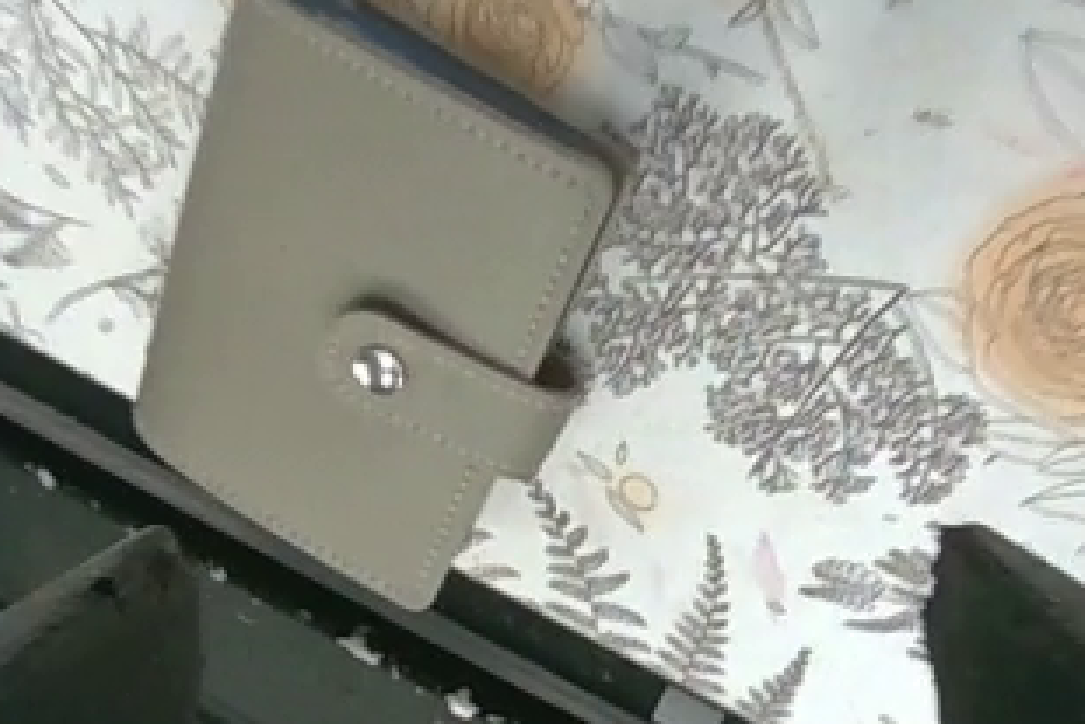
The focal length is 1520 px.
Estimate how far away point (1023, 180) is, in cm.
23.1
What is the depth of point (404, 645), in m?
0.335
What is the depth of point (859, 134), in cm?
23.8
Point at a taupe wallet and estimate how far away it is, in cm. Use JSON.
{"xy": [397, 190], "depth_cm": 26.2}
